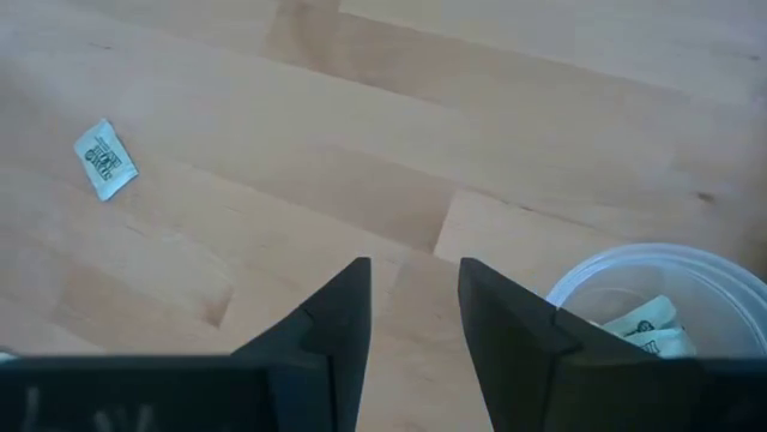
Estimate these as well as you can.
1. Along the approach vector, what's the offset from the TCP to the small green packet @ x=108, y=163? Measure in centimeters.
The small green packet @ x=108, y=163: 19.6 centimeters.
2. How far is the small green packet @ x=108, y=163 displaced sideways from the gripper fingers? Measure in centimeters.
Should be 22.3 centimeters left.
